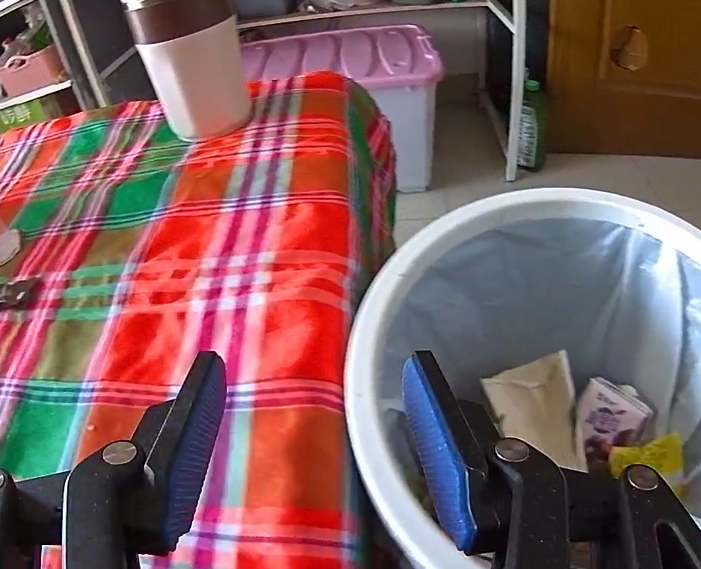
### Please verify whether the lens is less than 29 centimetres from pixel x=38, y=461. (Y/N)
Y

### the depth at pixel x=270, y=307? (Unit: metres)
0.224 metres

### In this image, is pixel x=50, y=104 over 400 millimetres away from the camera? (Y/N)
Y

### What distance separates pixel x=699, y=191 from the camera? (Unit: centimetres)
99.6 centimetres

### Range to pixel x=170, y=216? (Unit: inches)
11.2 inches

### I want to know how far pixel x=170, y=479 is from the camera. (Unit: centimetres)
7.2 centimetres

